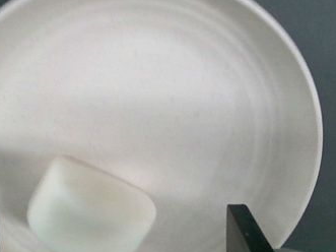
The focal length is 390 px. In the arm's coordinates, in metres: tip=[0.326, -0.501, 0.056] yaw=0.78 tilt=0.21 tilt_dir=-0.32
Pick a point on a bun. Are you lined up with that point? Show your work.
Bun: pixel (91, 212)
Spot straight below the gripper: (109, 163)
Offset right in the picture ≈ -0.012 m
Offset up in the picture ≈ -0.030 m
Picture right, in the arm's axes = (cos(yaw), sin(yaw)) = (cos(0.78), sin(0.78)) = (0.711, 0.703)
Picture up, in the arm's axes = (-sin(yaw), cos(yaw)) = (-0.703, 0.711)
Move = offset right * picture right + offset up * picture up = -0.012 * (0.711, 0.703) + (-0.030) * (-0.703, 0.711) = (0.013, -0.030) m
Target = tip + move = (0.326, -0.501) + (0.013, -0.030) = (0.339, -0.531) m
Length of the move = sqrt(0.013^2 + (-0.030)^2) = 0.033 m
Lined up (within 0.02 m)? 0.033 >= 0.02, so no
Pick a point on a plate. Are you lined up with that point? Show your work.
Plate: pixel (125, 59)
Spot straight below the gripper: (109, 163)
Offset right in the picture ≈ 0.011 m
Offset up in the picture ≈ 0.059 m
Picture right, in the arm's axes = (cos(yaw), sin(yaw)) = (cos(0.78), sin(0.78)) = (0.711, 0.703)
Picture up, in the arm's axes = (-sin(yaw), cos(yaw)) = (-0.703, 0.711)
Move = offset right * picture right + offset up * picture up = 0.011 * (0.711, 0.703) + 0.059 * (-0.703, 0.711) = (-0.034, 0.050) m
Target = tip + move = (0.326, -0.501) + (-0.034, 0.050) = (0.292, -0.451) m
Length of the move = sqrt((-0.034)^2 + 0.050^2) = 0.060 m
Lined up (within 0.02 m)? 0.060 >= 0.02, so no
